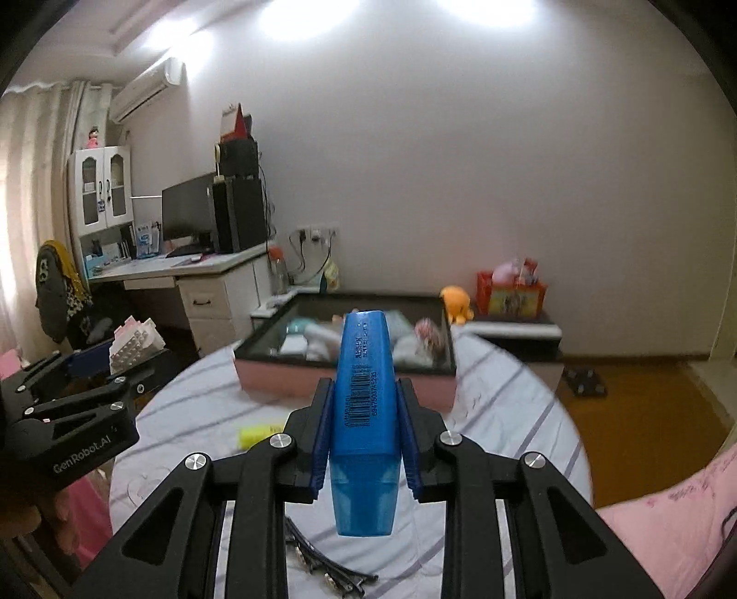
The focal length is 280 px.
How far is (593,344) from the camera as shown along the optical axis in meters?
1.382

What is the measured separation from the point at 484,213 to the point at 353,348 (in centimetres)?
140.3

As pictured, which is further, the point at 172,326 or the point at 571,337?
the point at 172,326

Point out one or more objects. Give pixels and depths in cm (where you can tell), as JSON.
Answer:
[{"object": "pink pillow", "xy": [668, 516]}, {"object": "black-rimmed pink storage box", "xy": [288, 378], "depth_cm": 34.1}, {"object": "blue highlighter", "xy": [364, 415], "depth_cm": 9.5}, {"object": "dark low cabinet", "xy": [516, 332], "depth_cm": 110.1}, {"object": "white desk", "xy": [184, 272], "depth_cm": 110.8}]

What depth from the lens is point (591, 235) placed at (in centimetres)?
115.3

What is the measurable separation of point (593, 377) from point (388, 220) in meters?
1.545

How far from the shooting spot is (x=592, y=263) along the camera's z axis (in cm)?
121.0

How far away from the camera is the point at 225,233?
4.013 ft

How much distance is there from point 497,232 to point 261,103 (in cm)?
150.8

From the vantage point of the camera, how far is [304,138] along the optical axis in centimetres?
128.2

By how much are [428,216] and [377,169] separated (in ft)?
1.144

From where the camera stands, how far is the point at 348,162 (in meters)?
1.302

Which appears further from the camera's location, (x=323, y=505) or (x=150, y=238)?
(x=150, y=238)

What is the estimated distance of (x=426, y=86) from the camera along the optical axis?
3.471ft

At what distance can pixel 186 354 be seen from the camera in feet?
5.852

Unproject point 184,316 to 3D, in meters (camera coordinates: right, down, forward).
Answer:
(-1.463, 0.001, 2.013)

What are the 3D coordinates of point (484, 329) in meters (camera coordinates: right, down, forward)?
(0.525, 0.058, 1.143)

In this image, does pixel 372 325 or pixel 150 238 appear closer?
pixel 372 325
